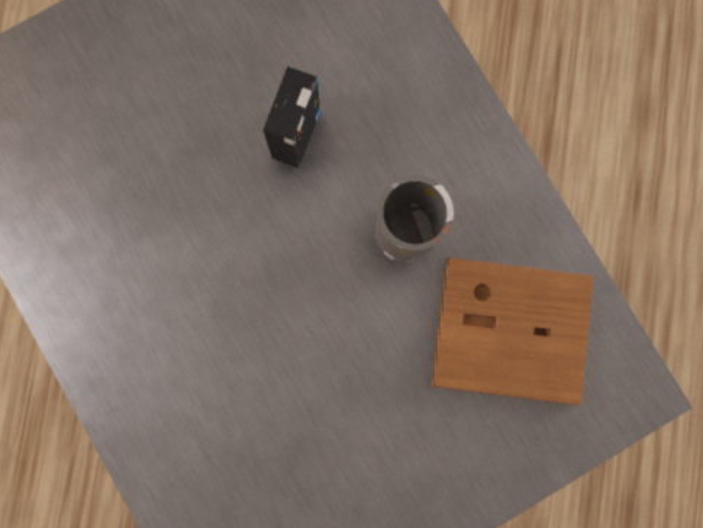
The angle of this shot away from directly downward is 10 degrees.
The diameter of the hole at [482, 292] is 1 centimetre.
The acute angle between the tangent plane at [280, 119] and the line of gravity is 90 degrees.
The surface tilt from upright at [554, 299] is 90 degrees.
